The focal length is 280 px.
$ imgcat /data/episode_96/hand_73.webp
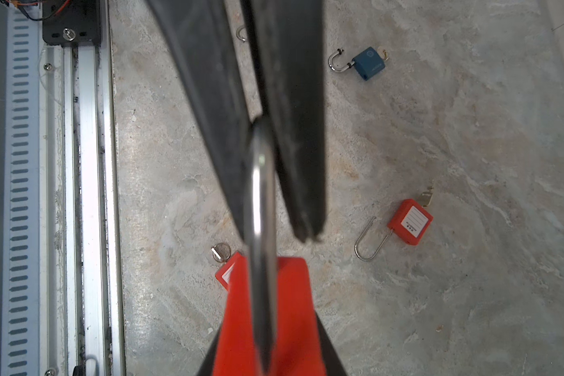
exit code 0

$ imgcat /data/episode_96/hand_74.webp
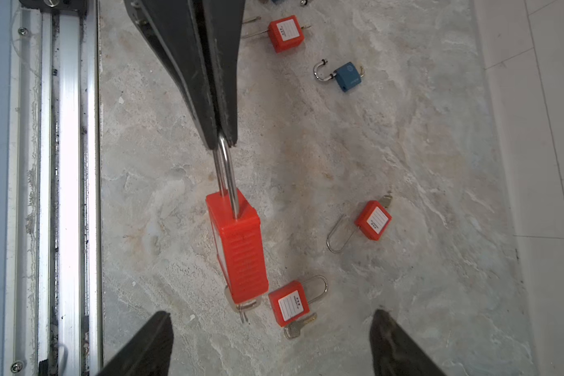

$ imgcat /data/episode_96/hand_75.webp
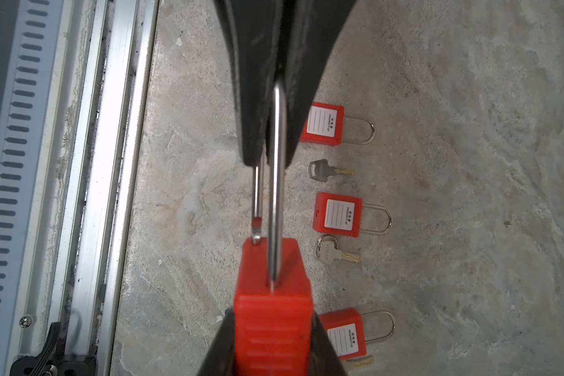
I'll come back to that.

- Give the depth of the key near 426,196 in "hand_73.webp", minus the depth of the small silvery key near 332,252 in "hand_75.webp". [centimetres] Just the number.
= 8.4
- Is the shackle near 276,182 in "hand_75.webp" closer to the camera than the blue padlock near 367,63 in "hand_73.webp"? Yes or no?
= yes
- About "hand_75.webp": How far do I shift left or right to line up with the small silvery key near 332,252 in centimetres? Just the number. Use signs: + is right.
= +7.8
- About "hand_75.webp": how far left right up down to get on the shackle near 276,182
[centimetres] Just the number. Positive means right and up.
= (+0.5, +5.1)
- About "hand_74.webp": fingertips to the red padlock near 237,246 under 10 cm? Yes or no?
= yes
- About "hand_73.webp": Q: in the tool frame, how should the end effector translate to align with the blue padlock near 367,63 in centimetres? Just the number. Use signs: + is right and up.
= (+16.0, +3.6)
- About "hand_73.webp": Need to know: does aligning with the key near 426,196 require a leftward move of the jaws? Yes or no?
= no
